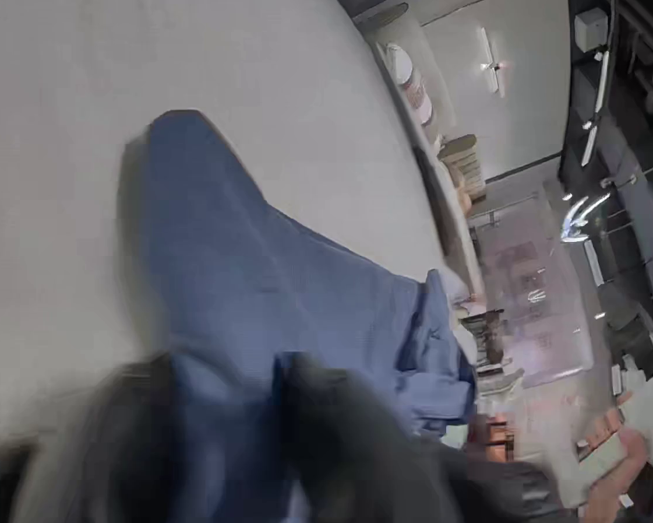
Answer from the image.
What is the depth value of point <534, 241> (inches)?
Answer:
256.8
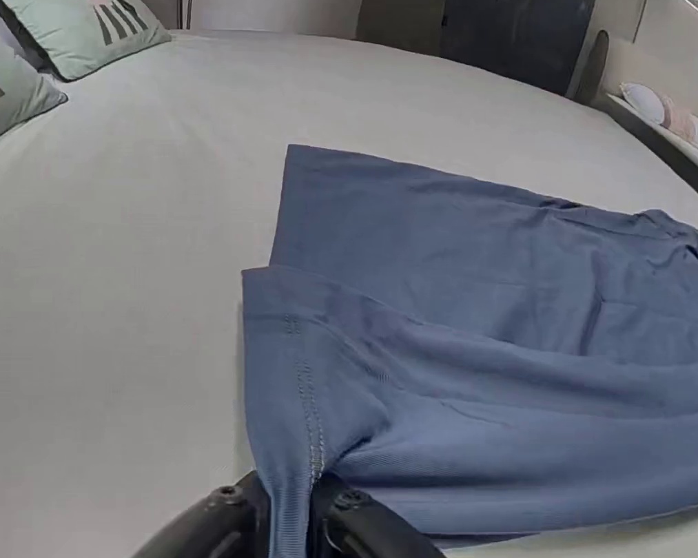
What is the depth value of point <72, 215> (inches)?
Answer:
10.1
